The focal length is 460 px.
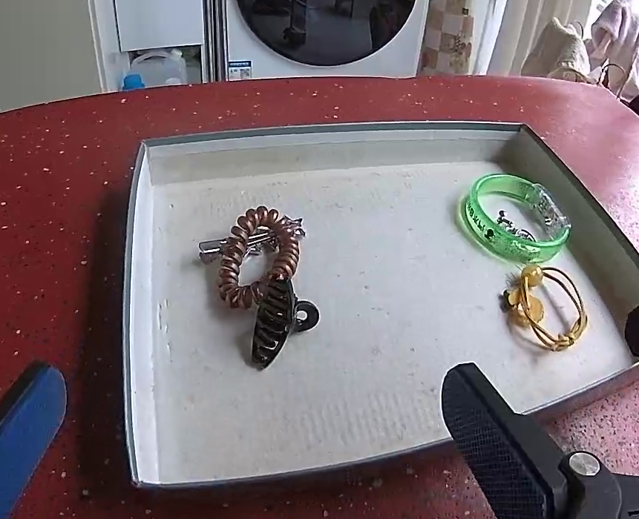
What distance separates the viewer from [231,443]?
18.0 cm

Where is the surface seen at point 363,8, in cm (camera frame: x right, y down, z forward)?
(13.8, -67.4, 110.8)

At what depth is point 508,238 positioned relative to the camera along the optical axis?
0.263 meters

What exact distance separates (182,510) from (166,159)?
0.684ft

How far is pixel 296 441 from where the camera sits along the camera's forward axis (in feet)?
0.604

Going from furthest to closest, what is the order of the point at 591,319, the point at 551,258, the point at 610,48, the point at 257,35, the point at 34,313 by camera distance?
the point at 257,35
the point at 610,48
the point at 551,258
the point at 591,319
the point at 34,313

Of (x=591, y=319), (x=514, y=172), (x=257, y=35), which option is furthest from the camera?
(x=257, y=35)

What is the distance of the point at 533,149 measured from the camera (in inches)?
12.85

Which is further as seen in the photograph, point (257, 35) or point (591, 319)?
point (257, 35)

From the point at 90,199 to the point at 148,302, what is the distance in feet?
0.352

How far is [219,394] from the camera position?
19.5 centimetres

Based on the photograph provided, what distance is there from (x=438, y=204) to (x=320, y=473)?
0.203 meters

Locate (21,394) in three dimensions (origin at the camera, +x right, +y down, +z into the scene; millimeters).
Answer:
(-64, 31, 83)

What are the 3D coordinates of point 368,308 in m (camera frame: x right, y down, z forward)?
(0.025, 0.025, 0.235)

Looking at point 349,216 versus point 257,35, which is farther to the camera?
point 257,35

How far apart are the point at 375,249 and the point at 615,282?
0.166 m

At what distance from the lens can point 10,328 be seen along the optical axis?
20.3 cm

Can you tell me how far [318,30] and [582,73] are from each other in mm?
700

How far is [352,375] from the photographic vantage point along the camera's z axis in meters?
0.208

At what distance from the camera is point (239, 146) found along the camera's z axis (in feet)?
0.936

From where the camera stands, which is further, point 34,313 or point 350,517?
point 34,313

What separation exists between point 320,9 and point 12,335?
1.141 metres

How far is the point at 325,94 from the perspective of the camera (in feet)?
1.331
